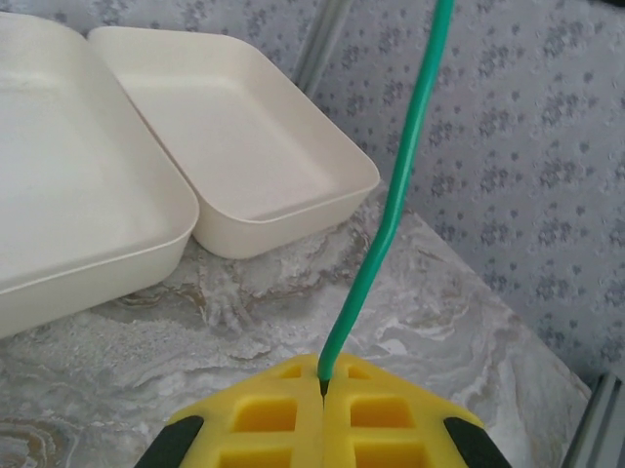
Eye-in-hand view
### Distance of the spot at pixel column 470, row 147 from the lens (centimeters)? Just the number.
60.4

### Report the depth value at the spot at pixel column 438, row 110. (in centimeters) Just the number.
62.5

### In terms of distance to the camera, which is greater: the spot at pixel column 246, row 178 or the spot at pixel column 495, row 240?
spot at pixel column 495, row 240

